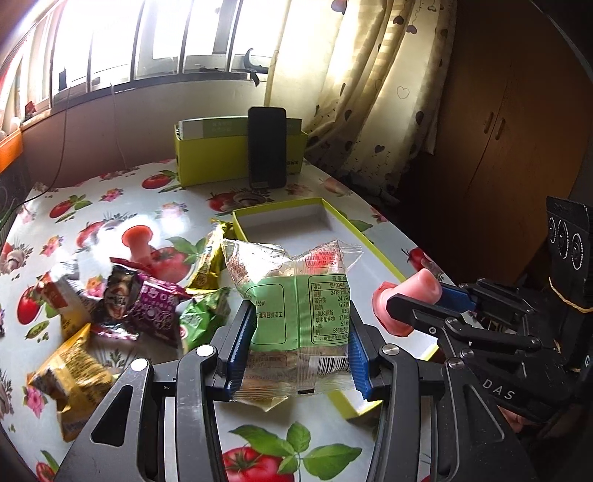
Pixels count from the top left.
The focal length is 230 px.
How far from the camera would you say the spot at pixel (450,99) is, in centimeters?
62.8 cm

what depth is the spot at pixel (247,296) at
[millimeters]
101 mm

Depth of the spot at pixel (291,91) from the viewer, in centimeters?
50.1 cm

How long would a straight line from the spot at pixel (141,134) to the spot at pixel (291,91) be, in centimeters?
43.0 cm

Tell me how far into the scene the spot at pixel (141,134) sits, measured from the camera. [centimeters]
46.8 cm

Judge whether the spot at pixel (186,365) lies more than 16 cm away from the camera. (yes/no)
no

